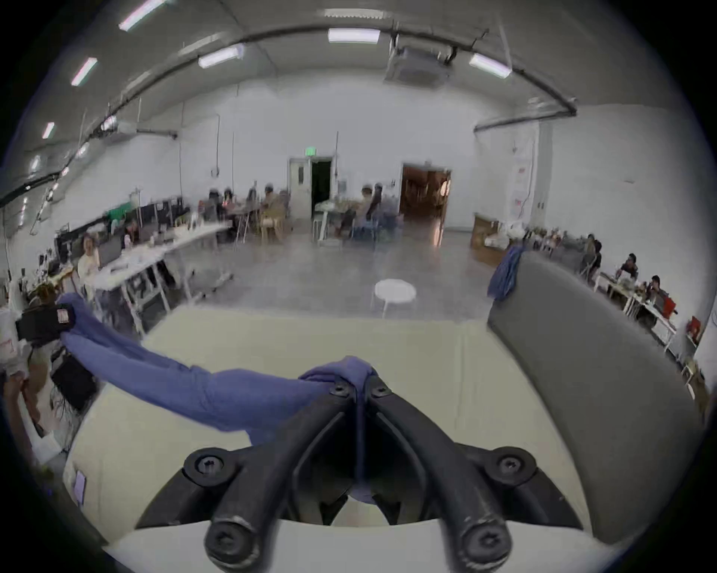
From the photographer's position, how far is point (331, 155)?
5.55 meters

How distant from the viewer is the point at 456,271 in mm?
3367

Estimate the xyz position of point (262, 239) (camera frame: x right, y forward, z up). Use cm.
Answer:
(-215.4, 439.2, 106.0)

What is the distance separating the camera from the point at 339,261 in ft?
11.11

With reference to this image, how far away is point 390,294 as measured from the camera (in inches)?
59.04

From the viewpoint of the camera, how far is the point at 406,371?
0.81 metres

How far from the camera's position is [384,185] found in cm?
598.8

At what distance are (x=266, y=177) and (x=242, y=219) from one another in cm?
233.2

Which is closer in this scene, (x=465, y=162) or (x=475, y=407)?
(x=475, y=407)

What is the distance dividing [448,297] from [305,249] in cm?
263.6

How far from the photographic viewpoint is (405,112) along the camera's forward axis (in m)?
4.91

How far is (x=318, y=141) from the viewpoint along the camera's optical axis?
210.14 inches

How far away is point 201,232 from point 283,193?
10.667ft

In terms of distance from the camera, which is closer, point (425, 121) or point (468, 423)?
point (468, 423)

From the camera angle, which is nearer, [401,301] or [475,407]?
[475,407]

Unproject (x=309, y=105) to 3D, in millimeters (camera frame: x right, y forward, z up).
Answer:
(-1489, 4762, 5498)

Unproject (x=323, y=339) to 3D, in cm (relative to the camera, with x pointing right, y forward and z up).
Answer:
(-16.5, 96.8, -24.8)

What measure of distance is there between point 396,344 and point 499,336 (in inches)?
23.49

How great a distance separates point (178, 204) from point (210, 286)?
6484 mm

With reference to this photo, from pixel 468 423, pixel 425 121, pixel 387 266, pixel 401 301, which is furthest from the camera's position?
pixel 425 121

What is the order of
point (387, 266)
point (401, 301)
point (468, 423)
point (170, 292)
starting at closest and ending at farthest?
point (468, 423)
point (401, 301)
point (170, 292)
point (387, 266)

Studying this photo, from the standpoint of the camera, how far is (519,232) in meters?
3.47

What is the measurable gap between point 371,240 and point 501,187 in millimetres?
5414
